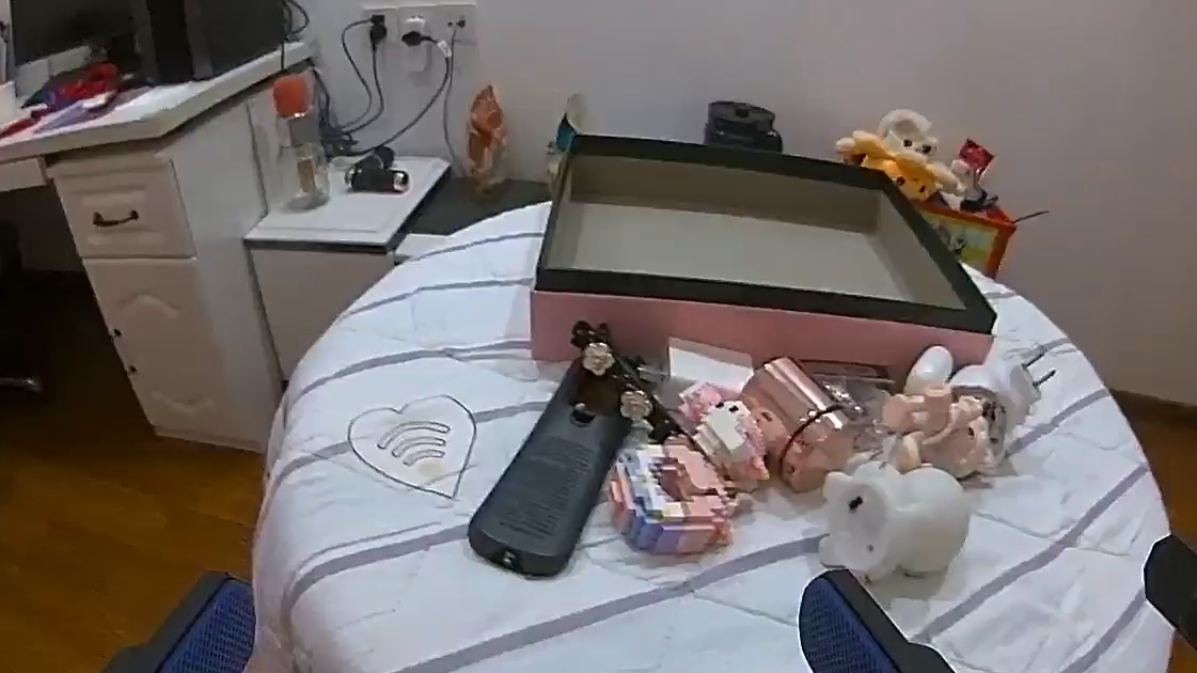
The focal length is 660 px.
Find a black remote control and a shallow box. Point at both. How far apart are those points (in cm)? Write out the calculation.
Black remote control: pixel (528, 525), depth ≈ 27.0 cm
Shallow box: pixel (765, 254), depth ≈ 46.8 cm
Gap in the image plane ≈ 24.0 cm
Depth gap = 46.8 - 27.0 = 19.8 cm
Straight-line distance = √(gap in the image plane² + depth gap²) = √(24.0² + 19.8²) = 31.1 cm
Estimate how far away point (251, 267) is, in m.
1.17
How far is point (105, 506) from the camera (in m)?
1.18
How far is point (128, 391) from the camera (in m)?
1.46
